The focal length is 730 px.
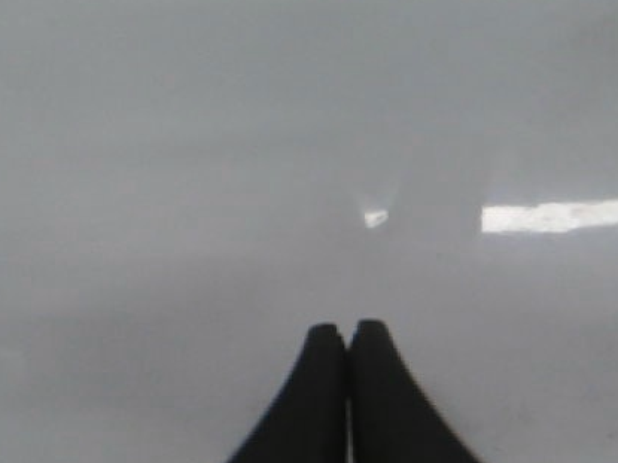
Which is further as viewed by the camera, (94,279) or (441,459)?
(94,279)

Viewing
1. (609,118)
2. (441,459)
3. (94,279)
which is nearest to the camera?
(441,459)

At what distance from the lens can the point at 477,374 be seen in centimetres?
18.5

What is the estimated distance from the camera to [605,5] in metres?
0.17

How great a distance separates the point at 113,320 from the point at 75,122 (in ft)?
0.17

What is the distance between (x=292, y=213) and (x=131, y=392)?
0.210 ft

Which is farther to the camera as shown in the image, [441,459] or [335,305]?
[335,305]

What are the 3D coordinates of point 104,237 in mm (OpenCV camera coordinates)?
(-53, 1, 196)

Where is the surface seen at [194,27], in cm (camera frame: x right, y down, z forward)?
(-2.9, -5.2, 18.5)

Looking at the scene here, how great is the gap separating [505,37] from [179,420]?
129 mm

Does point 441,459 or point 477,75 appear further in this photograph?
point 477,75

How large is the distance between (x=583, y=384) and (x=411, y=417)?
0.11 meters

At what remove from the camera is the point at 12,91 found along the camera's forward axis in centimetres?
19.2

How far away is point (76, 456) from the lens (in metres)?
0.20

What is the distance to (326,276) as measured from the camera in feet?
0.62

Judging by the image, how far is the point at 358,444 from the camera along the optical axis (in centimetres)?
8.5

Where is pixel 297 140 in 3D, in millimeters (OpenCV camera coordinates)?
(-3, -23, 185)

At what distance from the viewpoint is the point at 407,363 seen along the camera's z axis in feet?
0.62

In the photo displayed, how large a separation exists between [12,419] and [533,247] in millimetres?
144

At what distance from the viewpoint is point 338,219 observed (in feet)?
0.61

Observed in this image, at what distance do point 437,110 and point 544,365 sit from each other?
6.9 centimetres

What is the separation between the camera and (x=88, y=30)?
0.19m

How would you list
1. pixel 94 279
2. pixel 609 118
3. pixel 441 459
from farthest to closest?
pixel 94 279 > pixel 609 118 > pixel 441 459
